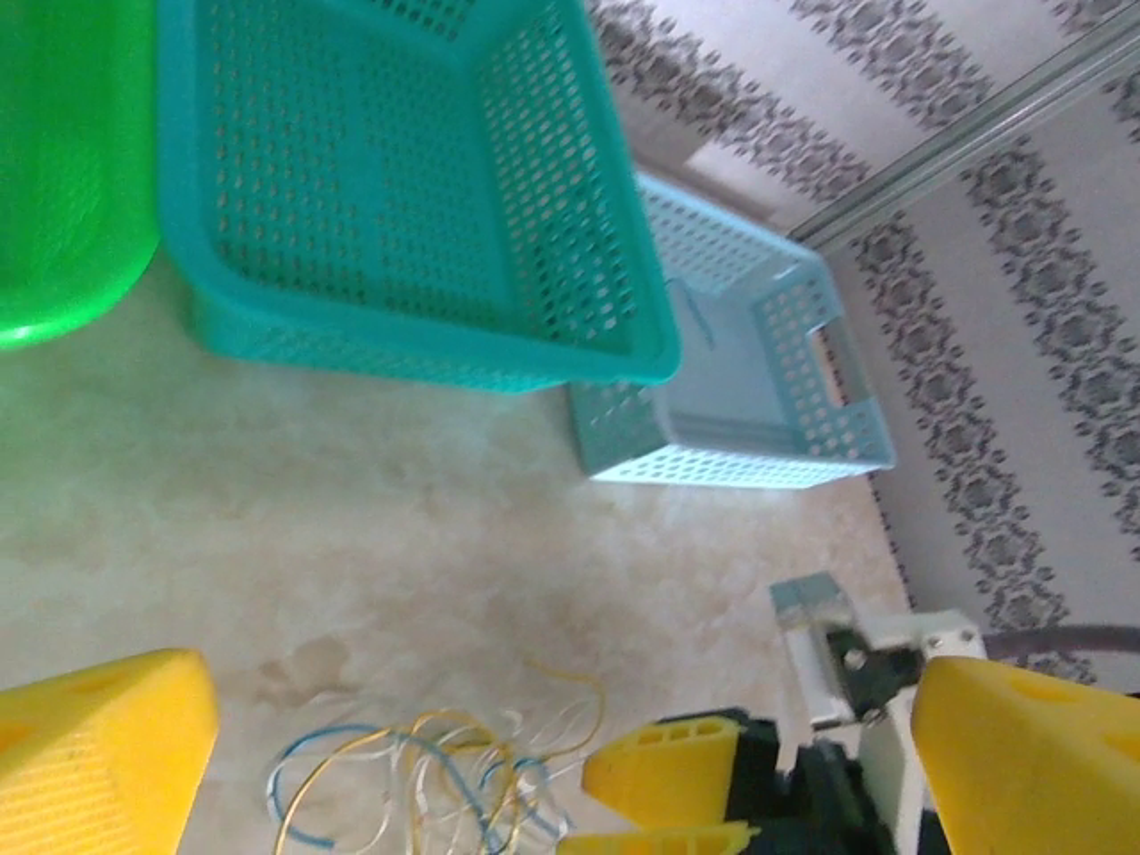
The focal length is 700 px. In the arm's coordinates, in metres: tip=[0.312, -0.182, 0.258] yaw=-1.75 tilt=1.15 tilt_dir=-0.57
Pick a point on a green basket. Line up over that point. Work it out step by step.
Green basket: pixel (77, 57)
Going straight down, the gripper lands at: (130, 792)
Offset right in the picture ~ -0.110 m
Offset up in the picture ~ 0.255 m
Picture right, in the arm's axes = (cos(yaw), sin(yaw)) = (cos(-1.75), sin(-1.75)) = (-0.178, -0.984)
Picture up, in the arm's axes = (-sin(yaw), cos(yaw)) = (0.984, -0.178)
Move = offset right * picture right + offset up * picture up = -0.110 * (-0.178, -0.984) + 0.255 * (0.984, -0.178) = (0.270, 0.063) m
New position = tip + move = (0.312, -0.182) + (0.270, 0.063) = (0.582, -0.119) m
Length of the move = sqrt(0.270**2 + 0.063**2) = 0.277 m
Lined up before moving (within 0.02 m)? 0.277 >= 0.02, so no
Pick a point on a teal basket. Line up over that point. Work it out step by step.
Teal basket: pixel (398, 195)
Going straight down, the gripper lands at: (130, 792)
Offset right in the picture ~ 0.050 m
Offset up in the picture ~ 0.338 m
Picture right, in the arm's axes = (cos(yaw), sin(yaw)) = (cos(-1.75), sin(-1.75)) = (-0.178, -0.984)
Picture up, in the arm's axes = (-sin(yaw), cos(yaw)) = (0.984, -0.178)
Move = offset right * picture right + offset up * picture up = 0.050 * (-0.178, -0.984) + 0.338 * (0.984, -0.178) = (0.324, -0.109) m
New position = tip + move = (0.312, -0.182) + (0.324, -0.109) = (0.636, -0.291) m
Length of the move = sqrt(0.324**2 + (-0.109)**2) = 0.342 m
Lined up before moving (within 0.02 m)? 0.342 >= 0.02, so no
